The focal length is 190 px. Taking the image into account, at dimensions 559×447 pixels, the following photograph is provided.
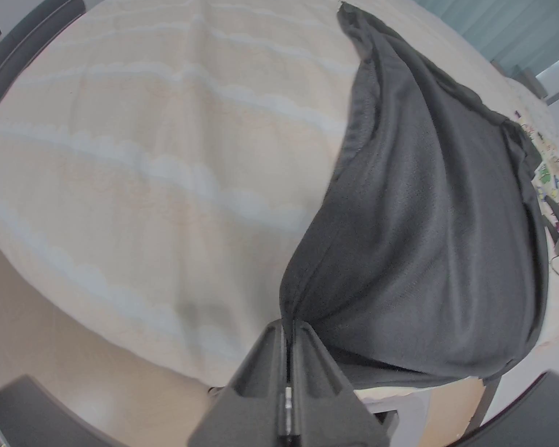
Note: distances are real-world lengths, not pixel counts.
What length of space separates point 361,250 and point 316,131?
0.081 m

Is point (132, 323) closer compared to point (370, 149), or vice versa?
point (132, 323)

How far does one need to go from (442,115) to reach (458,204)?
83mm

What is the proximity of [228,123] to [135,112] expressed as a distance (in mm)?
69

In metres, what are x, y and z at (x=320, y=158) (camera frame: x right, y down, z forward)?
(0.025, -0.040, 0.112)

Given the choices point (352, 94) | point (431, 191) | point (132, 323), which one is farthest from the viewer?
point (352, 94)

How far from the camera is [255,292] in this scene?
9.4cm

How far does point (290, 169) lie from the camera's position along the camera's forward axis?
0.108 m

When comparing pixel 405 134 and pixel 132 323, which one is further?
pixel 405 134

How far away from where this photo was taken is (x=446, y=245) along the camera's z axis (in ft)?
0.357

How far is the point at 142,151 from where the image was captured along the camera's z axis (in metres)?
0.097

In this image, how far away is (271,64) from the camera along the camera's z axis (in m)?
0.125

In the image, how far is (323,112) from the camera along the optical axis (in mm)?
121

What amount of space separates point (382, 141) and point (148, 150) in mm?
148

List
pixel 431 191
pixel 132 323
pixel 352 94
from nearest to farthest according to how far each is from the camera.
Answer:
pixel 132 323 → pixel 431 191 → pixel 352 94

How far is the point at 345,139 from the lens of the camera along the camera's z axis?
0.383 feet

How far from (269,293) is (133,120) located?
0.463 ft

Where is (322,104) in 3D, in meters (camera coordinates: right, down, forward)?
(0.030, -0.087, 0.122)

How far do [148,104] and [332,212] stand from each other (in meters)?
0.143

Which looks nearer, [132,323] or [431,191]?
[132,323]

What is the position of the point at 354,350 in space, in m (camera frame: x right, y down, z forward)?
(0.043, 0.074, 0.091)

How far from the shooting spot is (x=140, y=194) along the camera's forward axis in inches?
3.61

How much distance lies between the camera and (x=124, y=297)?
3.23 inches
